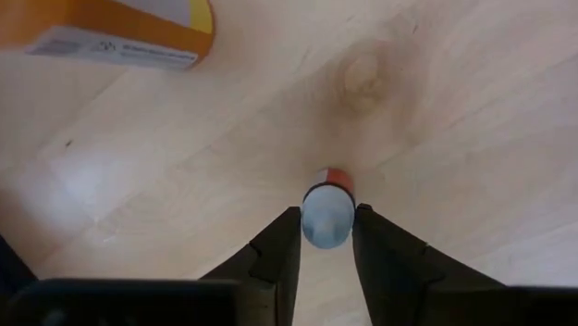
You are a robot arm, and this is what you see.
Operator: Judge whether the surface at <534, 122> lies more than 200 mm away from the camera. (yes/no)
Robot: no
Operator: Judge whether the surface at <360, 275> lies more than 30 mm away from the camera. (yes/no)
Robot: yes
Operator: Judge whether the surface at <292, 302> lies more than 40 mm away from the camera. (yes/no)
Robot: yes
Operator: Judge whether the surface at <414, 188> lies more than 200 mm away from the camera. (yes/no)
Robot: no
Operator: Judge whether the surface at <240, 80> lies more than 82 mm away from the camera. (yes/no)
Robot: yes
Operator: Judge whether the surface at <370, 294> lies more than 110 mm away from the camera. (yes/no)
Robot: no
